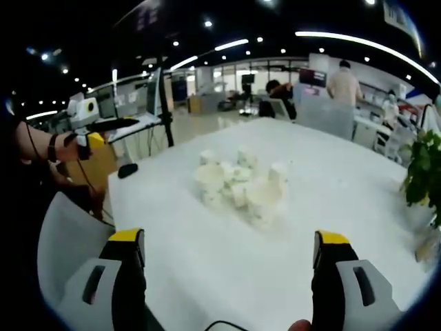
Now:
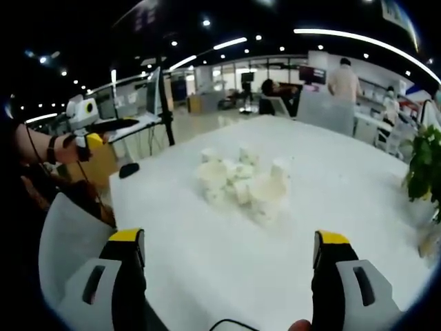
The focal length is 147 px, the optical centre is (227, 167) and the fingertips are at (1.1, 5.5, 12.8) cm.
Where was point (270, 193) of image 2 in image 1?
[266, 197]
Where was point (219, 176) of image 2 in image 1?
[217, 179]
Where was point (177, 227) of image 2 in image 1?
[174, 229]
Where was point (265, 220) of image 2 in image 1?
[261, 224]
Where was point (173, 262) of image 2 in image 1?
[170, 263]
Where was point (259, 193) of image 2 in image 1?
[256, 197]
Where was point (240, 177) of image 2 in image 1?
[238, 180]
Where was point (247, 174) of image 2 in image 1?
[244, 177]
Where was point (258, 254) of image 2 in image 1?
[253, 257]
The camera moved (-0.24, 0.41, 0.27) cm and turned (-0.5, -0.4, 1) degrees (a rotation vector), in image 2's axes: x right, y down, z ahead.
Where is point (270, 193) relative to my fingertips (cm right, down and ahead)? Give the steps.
Same point in image 1: (266, 197)
Lens distortion: small
Corrected for the turn = (266, 197) rotated by (0.5, 0.4, -1) degrees = (268, 195)
Shift in x = 268 − 270 = -2 px, too small to triangulate
Depth by eye ≈ 25.5 cm
Right of the camera ≈ 7.6 cm
Down from the camera ≈ 4.7 cm
Offset = (right, down, depth) − fingertips = (7.6, 4.7, 25.5) − (1.1, 5.5, 12.8) = (6.5, -0.8, 12.7) cm
If I closed now, would that point be between the fingertips? no
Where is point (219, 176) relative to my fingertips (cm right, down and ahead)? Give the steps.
Same point in image 1: (217, 179)
Lens distortion: small
Corrected for the turn = (217, 179) rotated by (0.5, 0.4, -1) degrees = (218, 178)
Shift in y = 178 − 176 = 2 px, too small to triangulate
Depth by eye ≈ 31.2 cm
Right of the camera = (x − centre x) × depth ÷ focal length = (219 − 227) × 31.2 ÷ 147 = -1.7 cm
Down from the camera = (y − centre y) × depth ÷ focal length = (176 − 167) × 31.2 ÷ 147 = 1.9 cm
Offset = (right, down, depth) − fingertips = (-1.7, 1.9, 31.2) − (1.1, 5.5, 12.8) = (-2.8, -3.6, 18.4) cm
If I closed now, would that point be between the fingertips? no
